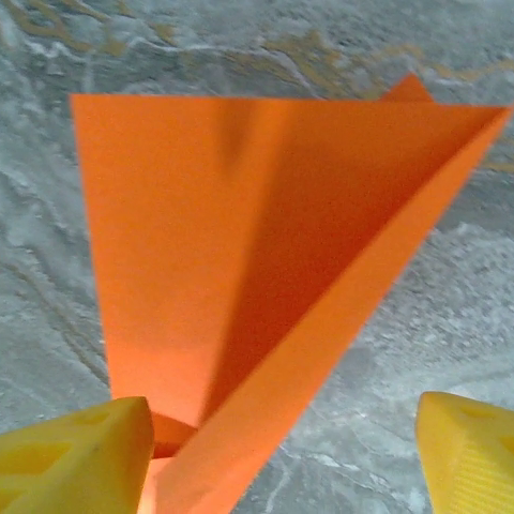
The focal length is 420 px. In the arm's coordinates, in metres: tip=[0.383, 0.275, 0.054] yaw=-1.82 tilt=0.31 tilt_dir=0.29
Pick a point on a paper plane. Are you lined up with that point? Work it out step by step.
Paper plane: at (246, 245)
Going straight down, the gripper lands at: (303, 352)
Gap right in the picture ≈ -0.015 m
Gap up in the picture ≈ 0.033 m
Picture right, in the arm's axes = (cos(yaw), sin(yaw)) = (cos(-1.82), sin(-1.82)) = (-0.247, -0.969)
Picture up, in the arm's axes = (-sin(yaw), cos(yaw)) = (0.969, -0.247)
Move = gap right · picture right + gap up · picture up = -0.015 · (-0.247, -0.969) + 0.033 · (0.969, -0.247) = (0.036, 0.006) m
Target = tip + move = (0.383, 0.275) + (0.036, 0.006) = (0.419, 0.281) m
Length of the move = √(0.036² + 0.006²) = 0.036 m
Lined up (within 0.02 m)? 0.036 ≥ 0.02, so no
